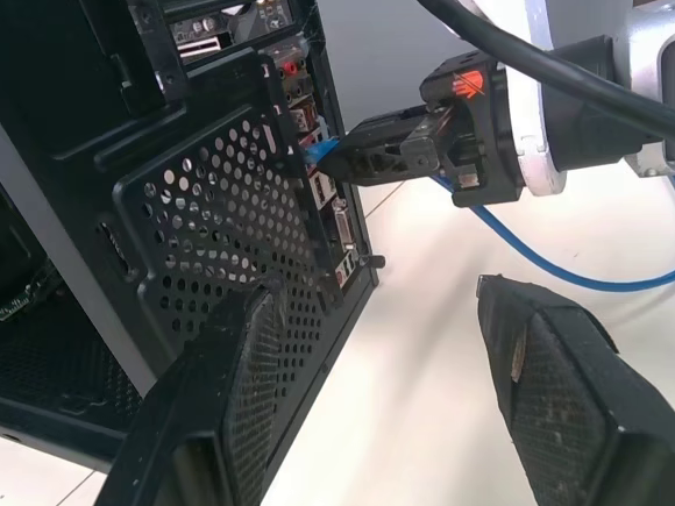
Weighing the spot at (44, 212) against the spot at (306, 155) for camera distance, the nearer is the spot at (44, 212).
Checking the spot at (278, 492) against the spot at (89, 461), the farther from the camera turns out to be the spot at (89, 461).
The distance between the lens and the spot at (333, 437) is 241 mm.
The spot at (343, 387) has a depth from the camera of 268 mm.
The distance from the spot at (278, 492) to the spot at (44, 212) is 166 mm.
distance from the spot at (420, 259) to the spot at (343, 387) is roughly 133 mm
From the viewpoint of this photo, the spot at (420, 259) is 360 mm away.
